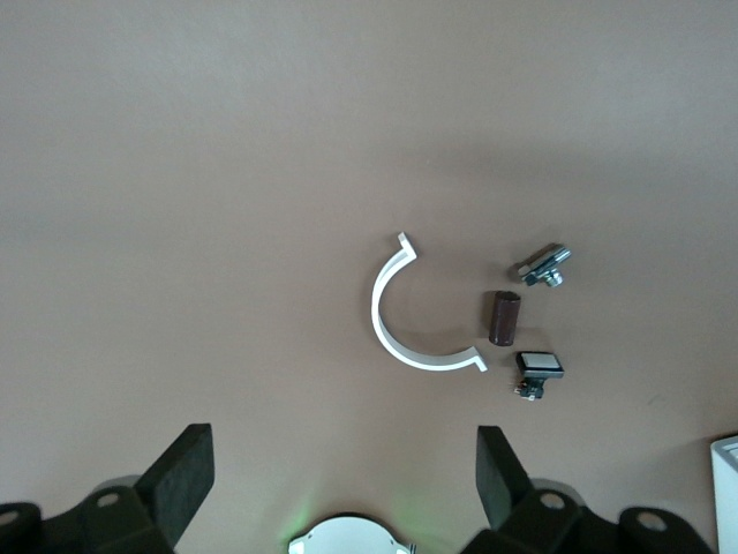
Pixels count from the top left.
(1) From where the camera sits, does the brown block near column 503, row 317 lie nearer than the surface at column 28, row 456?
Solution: Yep
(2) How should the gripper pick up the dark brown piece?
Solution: Close the fingers gently across its narrow sides, taking care not to bump the parts next to it.
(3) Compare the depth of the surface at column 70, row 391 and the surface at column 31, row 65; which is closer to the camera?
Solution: The surface at column 31, row 65, it seems.
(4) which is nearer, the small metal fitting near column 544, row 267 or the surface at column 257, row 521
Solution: That's the small metal fitting near column 544, row 267.
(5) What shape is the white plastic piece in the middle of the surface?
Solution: A curved C-shaped arc
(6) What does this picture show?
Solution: A few small parts lie on a plain beige-grey surface, with two black gripper fingers at the bottom and white objects partly in view at the bottom and right edges.
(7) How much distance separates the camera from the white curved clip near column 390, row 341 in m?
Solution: 0.544 m from the camera.
